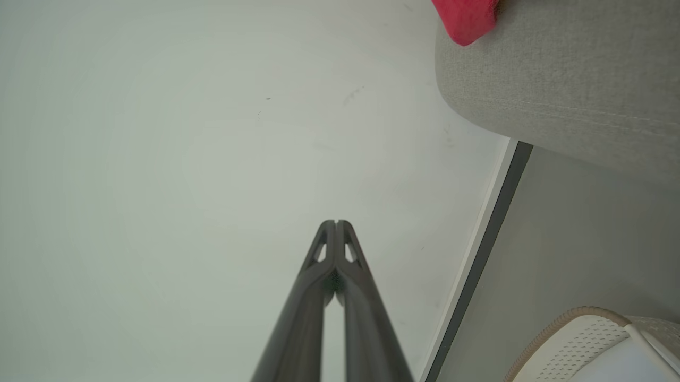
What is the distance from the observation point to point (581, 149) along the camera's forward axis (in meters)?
0.198

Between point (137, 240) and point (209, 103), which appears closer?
point (209, 103)

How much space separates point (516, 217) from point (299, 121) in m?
0.565

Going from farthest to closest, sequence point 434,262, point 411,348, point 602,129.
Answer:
1. point 411,348
2. point 434,262
3. point 602,129

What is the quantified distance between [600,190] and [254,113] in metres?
0.656

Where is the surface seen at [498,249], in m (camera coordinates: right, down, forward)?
(0.430, 0.099, 0.679)

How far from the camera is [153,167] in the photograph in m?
0.549

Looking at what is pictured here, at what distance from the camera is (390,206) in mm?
617

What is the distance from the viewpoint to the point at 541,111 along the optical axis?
0.669ft

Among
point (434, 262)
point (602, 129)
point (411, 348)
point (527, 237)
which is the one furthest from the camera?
point (411, 348)

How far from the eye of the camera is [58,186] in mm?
550

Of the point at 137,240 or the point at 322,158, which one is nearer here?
the point at 322,158

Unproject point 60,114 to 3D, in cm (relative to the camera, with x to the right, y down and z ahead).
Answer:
(-55.5, -19.7, 48.9)

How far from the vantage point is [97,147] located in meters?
0.523

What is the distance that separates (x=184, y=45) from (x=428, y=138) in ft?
1.665

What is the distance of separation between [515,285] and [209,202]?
0.754m

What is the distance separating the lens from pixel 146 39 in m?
0.451

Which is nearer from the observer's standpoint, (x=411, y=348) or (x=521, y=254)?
(x=521, y=254)

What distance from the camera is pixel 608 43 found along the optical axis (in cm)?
13.3

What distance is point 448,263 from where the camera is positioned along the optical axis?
0.698 metres

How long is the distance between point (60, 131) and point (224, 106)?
0.347 meters

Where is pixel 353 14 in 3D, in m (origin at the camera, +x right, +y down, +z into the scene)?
(0.029, -0.357, 0.455)

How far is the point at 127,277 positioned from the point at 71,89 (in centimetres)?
45.3
